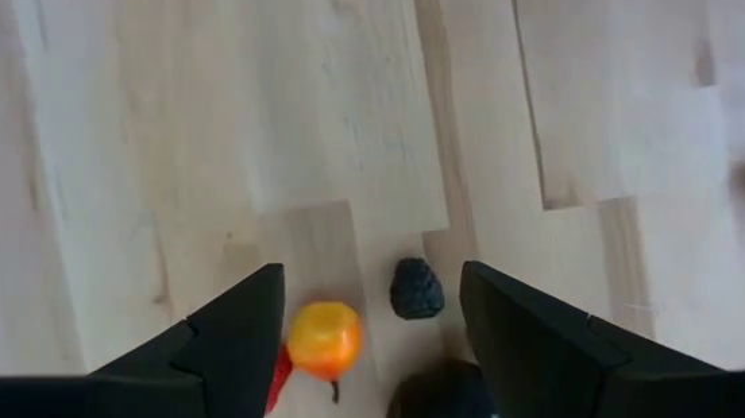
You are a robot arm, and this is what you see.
Please work out how wide the small dark bumpy berry at x=416, y=287 is. Tell me briefly.
Answer:
Around 0.022 m across.
Estimate the distance from the camera to the small dark bumpy berry at x=416, y=287. Tell me briefly.
Answer:
Around 0.190 m.
